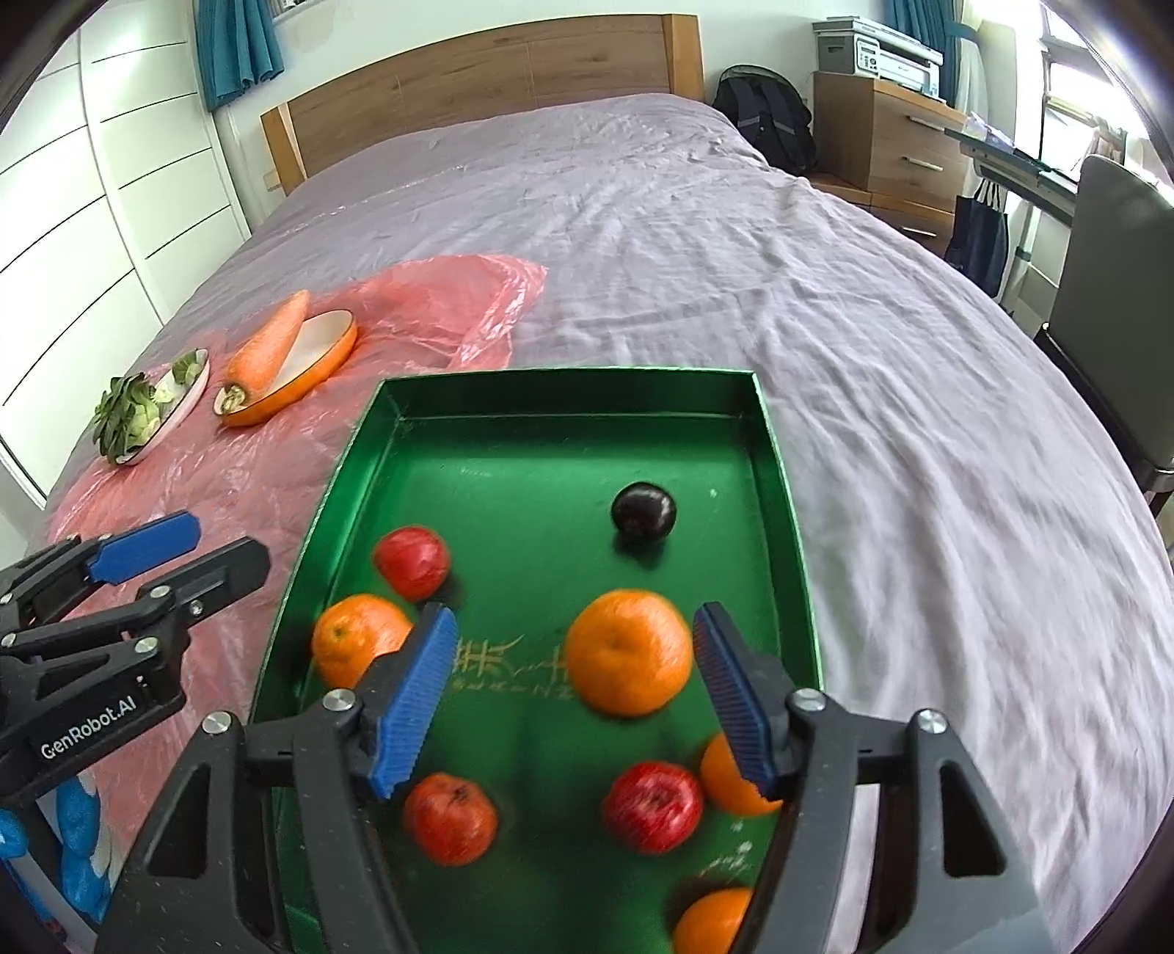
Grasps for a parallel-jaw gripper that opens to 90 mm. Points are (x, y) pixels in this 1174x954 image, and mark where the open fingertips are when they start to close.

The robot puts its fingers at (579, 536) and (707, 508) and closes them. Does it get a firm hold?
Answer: Yes

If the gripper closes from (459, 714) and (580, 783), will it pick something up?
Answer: No

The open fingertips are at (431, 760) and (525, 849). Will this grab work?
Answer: Yes

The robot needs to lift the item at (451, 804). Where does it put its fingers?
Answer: [[451, 750], [472, 889]]

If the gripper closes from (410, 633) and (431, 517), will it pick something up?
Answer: Yes

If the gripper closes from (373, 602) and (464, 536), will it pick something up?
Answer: Yes

